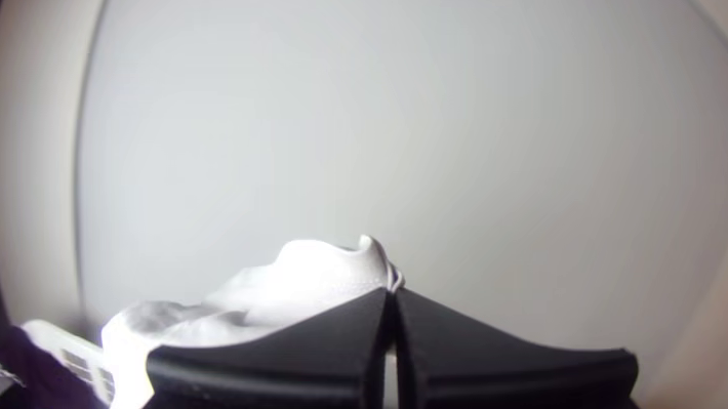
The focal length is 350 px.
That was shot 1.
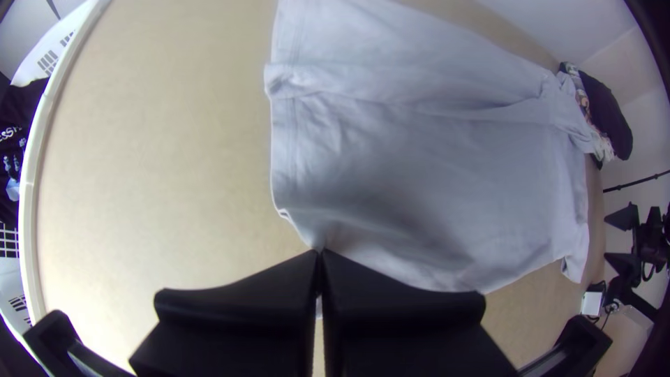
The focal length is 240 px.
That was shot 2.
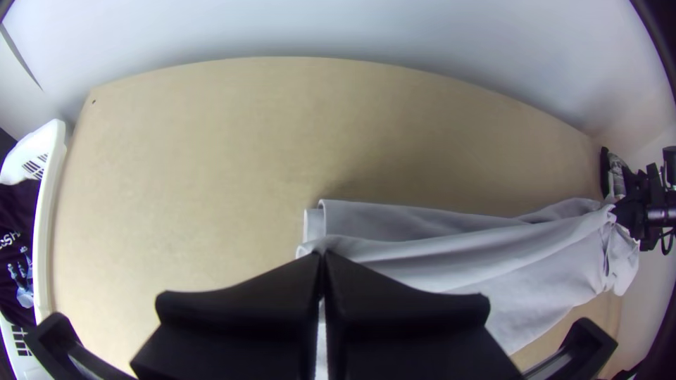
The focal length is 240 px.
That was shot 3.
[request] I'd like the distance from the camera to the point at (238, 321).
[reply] roughly 1.5 inches
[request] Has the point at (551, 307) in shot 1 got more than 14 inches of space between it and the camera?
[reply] yes
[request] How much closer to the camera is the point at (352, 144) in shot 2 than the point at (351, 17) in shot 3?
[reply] 3.3 inches
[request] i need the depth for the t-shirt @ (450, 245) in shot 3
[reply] roughly 7.0 inches
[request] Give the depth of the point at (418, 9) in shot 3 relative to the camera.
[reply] roughly 9.5 inches
